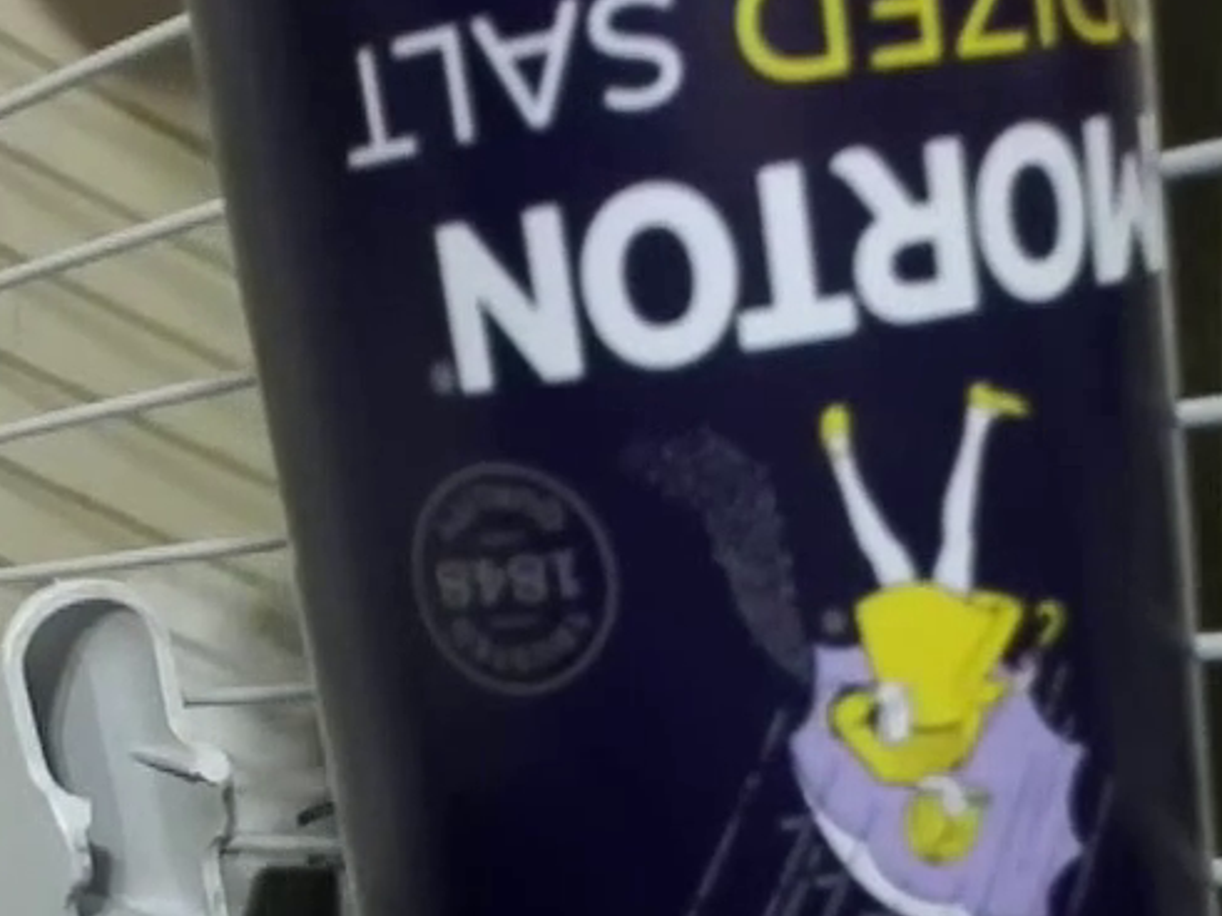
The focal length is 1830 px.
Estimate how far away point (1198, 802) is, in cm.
16.1
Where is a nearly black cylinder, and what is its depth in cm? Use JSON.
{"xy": [678, 73], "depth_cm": 13.0}
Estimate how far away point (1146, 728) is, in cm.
15.2
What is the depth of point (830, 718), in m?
0.140
